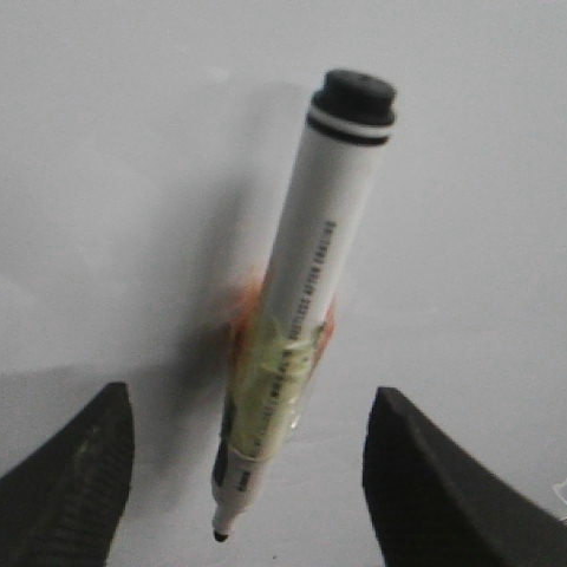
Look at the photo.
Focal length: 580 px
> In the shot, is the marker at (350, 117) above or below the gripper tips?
above
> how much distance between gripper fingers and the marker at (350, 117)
6.2 centimetres
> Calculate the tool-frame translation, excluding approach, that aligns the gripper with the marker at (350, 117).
right by 1.7 centimetres, then up by 5.9 centimetres
